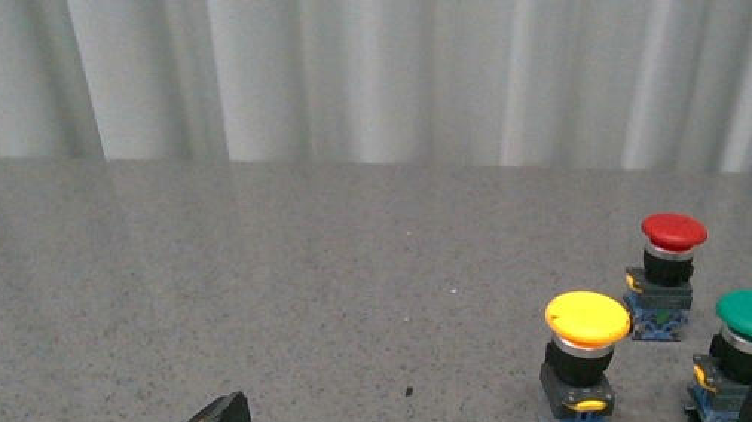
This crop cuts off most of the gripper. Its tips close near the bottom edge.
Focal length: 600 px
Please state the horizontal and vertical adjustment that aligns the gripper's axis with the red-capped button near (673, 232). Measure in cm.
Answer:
13.8 cm to the right, 8.2 cm down
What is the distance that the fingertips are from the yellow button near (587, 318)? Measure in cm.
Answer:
approximately 18.1 cm
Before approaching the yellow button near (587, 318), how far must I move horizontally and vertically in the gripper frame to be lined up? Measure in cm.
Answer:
6.3 cm to the right, 8.1 cm down
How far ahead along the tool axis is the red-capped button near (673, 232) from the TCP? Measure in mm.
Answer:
approximately 245 mm
